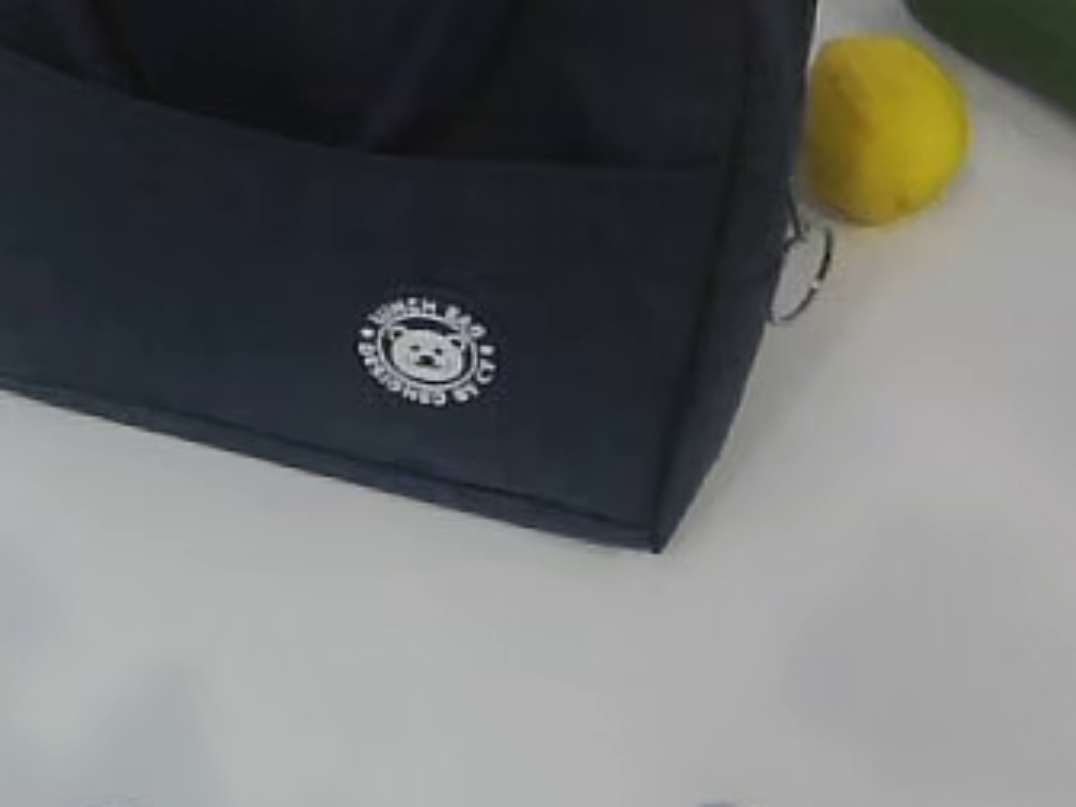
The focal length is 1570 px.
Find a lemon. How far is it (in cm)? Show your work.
Pixel: (885, 126)
Endpoints: (888, 36), (888, 222)
Size in the image = 222 − 36 = 186 px
Physical size ≈ 6.0 cm
Distance from the camera = focal length × physical size ÷ size in the image = 1570 × 6.0 ÷ 186 = 50.6 cm
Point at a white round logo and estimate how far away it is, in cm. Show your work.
Pixel: (430, 353)
Endpoints: (360, 352), (494, 352)
Size in the image = 494 − 360 = 134 px
Physical size ≈ 3.5 cm
Distance from the camera = focal length × physical size ÷ size in the image = 1570 × 3.5 ÷ 134 = 41.0 cm
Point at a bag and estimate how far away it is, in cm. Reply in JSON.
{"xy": [344, 129], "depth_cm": 35.2}
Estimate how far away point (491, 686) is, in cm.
40.7
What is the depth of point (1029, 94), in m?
0.545
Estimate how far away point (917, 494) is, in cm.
44.2
